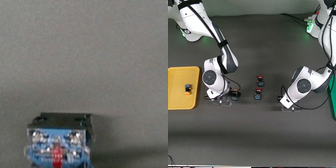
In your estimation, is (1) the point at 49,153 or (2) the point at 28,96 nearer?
(1) the point at 49,153

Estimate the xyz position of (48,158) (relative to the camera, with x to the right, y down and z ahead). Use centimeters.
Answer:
(-2.0, 4.2, 17.7)

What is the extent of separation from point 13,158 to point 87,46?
9.0cm

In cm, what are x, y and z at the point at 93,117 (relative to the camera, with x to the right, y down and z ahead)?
(0.6, 2.1, 19.7)

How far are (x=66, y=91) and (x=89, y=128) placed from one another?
28mm

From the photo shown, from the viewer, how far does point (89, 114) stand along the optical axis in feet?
0.644

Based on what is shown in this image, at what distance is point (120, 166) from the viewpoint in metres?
0.202

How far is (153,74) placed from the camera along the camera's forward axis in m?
0.186

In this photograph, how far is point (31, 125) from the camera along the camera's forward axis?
179mm

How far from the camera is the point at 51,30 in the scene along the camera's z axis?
0.187m

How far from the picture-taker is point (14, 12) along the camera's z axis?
7.39 inches

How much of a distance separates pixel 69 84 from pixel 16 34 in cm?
4.4

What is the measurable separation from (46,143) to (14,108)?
0.039 meters

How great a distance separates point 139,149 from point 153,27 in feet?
0.249

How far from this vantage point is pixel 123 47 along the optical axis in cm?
18.4

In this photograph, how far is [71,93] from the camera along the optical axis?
19.5cm

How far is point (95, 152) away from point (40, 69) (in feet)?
0.209

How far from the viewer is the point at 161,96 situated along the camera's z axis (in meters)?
0.188

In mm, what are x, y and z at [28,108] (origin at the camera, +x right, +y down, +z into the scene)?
(-36, 16, 201)
